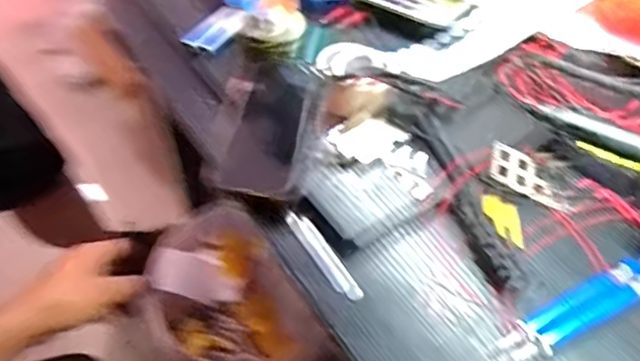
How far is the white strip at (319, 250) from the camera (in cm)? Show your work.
Edges: (288, 209), (356, 300)
Physical span: about 9.2 cm
Apparent span = sqrt((356 - 288)^2 + (300 - 209)^2) = 114 px
Focal length: about 550 px
Depth = focal length * physical span / apparent span = 550 * 9.2 / 114 = 44.4 cm
